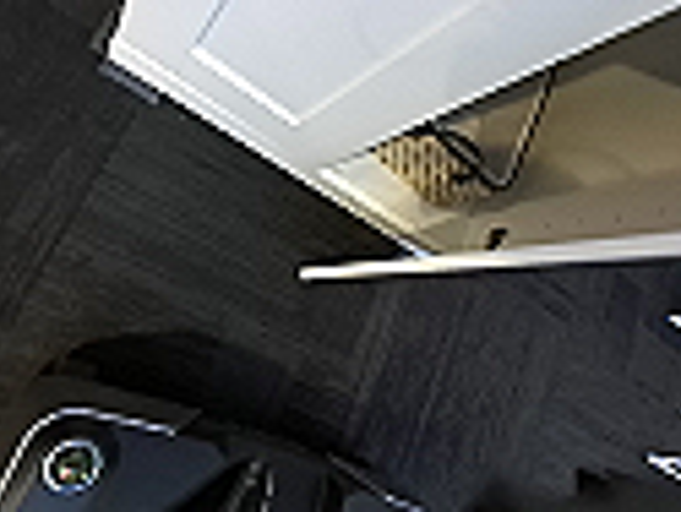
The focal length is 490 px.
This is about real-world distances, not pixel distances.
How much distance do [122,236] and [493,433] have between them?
978 millimetres

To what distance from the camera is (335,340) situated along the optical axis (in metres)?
0.999

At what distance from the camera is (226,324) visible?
2.884ft

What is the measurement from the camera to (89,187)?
2.575 ft

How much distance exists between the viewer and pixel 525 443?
1.281m

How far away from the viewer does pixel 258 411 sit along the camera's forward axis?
0.893 m

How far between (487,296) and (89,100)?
0.998 meters

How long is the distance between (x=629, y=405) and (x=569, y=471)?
1.240 ft

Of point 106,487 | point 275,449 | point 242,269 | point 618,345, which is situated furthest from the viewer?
point 618,345

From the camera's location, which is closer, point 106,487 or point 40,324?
point 106,487

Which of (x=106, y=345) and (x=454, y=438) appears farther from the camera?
(x=454, y=438)

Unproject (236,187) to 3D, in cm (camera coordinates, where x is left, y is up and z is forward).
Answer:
(19.7, 12.9, 92.9)

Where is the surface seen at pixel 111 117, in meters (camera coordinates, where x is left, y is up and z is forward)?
(0.384, 0.233, 0.817)

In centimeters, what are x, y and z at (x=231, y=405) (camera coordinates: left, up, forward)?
(19.6, -27.0, 86.6)

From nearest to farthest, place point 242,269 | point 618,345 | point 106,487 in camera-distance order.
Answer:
1. point 106,487
2. point 242,269
3. point 618,345

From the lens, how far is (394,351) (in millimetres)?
1081

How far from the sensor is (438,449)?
1.114 meters

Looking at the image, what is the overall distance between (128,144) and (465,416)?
0.949 m

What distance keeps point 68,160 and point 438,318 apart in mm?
834

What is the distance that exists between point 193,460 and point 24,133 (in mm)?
557

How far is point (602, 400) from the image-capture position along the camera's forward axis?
1.492m

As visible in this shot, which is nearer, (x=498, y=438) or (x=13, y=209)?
(x=13, y=209)

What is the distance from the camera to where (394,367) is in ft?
3.524
